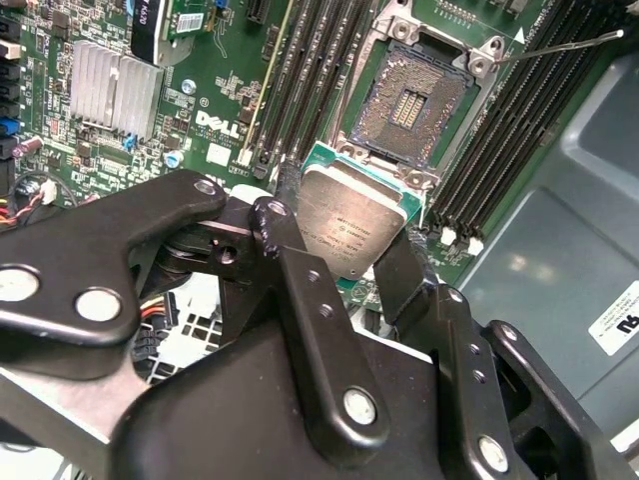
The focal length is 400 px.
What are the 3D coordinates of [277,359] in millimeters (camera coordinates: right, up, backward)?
(-7, -22, -71)

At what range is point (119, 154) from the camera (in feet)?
0.80

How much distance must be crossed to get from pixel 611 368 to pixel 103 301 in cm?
18.7

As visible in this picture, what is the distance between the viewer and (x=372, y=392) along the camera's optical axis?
66 millimetres

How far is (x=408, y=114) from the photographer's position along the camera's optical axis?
0.23m

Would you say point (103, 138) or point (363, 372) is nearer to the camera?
point (363, 372)

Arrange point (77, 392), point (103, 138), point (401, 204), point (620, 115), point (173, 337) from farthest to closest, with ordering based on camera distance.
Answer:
point (173, 337) > point (103, 138) > point (620, 115) > point (401, 204) > point (77, 392)

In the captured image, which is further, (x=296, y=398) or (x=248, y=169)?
(x=248, y=169)

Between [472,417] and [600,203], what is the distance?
0.551 ft

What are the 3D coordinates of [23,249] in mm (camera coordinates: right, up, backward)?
(-48, -2, -63)

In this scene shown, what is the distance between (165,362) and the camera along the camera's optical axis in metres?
0.27

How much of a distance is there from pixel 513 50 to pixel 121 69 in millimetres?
211

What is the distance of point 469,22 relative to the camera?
204 mm

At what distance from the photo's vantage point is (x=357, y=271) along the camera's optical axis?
0.521 feet

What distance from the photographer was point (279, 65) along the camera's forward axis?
215mm

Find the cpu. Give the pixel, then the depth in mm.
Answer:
(351, 225), 148 mm

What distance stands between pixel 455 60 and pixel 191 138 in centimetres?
15.7

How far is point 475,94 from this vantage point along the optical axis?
22.2 centimetres
